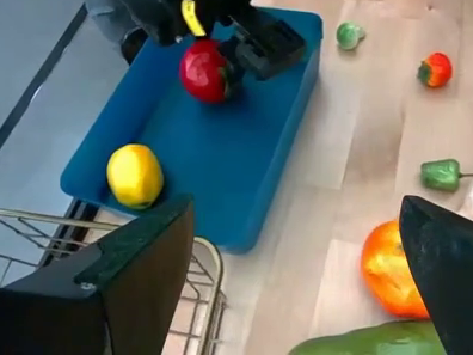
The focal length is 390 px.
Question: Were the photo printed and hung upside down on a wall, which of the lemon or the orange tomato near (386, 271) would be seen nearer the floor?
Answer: The lemon

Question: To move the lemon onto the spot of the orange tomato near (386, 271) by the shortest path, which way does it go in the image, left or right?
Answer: Right

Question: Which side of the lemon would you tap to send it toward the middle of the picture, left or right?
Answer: Left

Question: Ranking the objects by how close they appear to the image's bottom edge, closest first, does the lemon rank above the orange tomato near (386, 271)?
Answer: No

